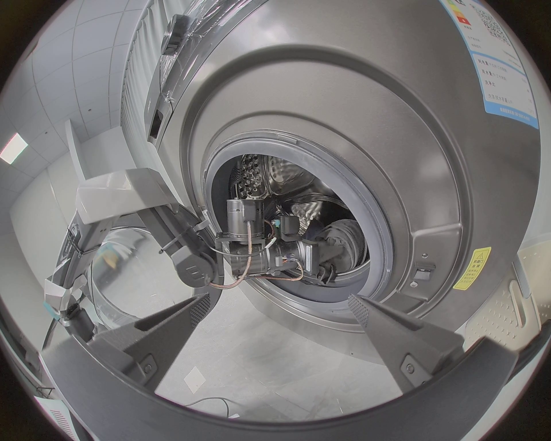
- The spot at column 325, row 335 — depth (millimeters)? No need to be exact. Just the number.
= 335
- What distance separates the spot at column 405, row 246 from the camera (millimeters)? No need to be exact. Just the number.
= 108
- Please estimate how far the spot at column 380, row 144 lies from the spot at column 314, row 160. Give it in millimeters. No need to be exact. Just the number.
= 52
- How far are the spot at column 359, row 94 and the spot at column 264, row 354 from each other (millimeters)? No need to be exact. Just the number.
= 709
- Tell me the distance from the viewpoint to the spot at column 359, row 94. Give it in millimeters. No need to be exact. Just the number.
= 71
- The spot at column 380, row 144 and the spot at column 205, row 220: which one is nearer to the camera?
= spot at column 380, row 144
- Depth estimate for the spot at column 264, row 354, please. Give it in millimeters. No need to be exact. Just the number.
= 449
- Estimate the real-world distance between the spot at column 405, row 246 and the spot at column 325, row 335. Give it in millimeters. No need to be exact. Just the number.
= 370
